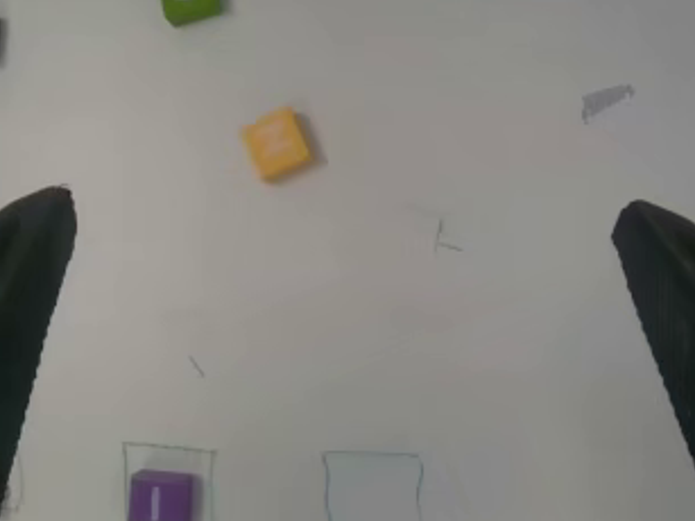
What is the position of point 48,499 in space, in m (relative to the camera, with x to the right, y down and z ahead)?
(-0.166, 0.133, 0.396)

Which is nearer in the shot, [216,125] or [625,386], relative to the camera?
[625,386]

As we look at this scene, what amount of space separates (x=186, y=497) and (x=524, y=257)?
0.21 metres

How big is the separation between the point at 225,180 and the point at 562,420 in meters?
0.21

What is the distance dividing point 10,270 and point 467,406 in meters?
0.30

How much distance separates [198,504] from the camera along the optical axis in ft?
1.27

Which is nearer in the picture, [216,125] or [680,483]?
[680,483]

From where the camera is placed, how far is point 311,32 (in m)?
0.40

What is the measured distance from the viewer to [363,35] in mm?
396

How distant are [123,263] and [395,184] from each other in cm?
15.6

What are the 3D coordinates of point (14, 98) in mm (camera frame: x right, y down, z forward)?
(-196, -95, 416)

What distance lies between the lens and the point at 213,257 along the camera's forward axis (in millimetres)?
396

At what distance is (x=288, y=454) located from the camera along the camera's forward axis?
385 mm

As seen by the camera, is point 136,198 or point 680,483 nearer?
point 680,483

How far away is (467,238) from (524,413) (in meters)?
0.09

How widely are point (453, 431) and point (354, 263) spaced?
99 mm

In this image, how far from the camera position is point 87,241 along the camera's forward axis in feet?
1.33

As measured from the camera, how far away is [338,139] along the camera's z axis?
0.39 metres

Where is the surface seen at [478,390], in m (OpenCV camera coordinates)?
(0.065, 0.065, 0.377)

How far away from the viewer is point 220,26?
40.5 cm

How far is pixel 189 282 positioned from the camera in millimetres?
397
